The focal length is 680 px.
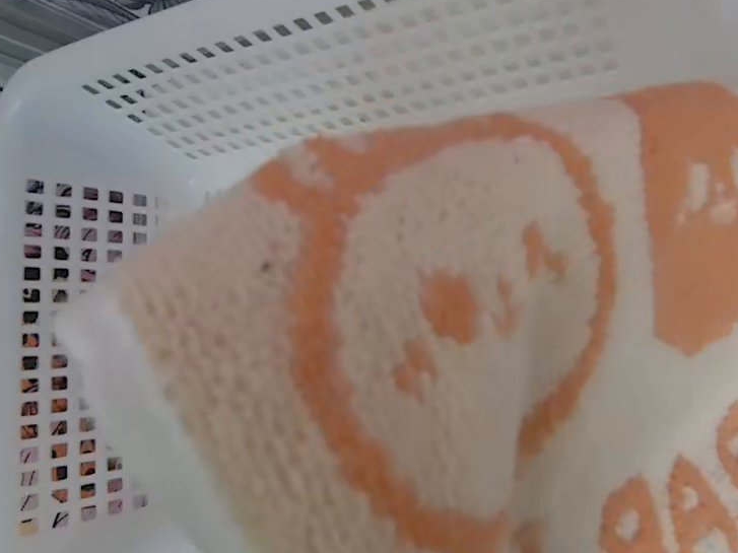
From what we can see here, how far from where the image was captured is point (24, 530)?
34.9 centimetres

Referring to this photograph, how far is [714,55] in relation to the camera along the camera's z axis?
0.203m

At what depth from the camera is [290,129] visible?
0.370 m

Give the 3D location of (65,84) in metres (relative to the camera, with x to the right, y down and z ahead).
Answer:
(-0.144, -0.087, 0.344)

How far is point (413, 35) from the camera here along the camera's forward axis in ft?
0.936

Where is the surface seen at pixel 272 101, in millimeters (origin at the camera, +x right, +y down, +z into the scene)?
(-46, -82, 346)

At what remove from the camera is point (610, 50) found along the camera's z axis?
0.278 metres

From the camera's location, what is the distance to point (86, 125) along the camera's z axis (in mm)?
368

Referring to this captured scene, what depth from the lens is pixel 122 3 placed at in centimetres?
44.6

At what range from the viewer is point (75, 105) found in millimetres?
355

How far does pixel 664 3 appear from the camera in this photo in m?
0.229
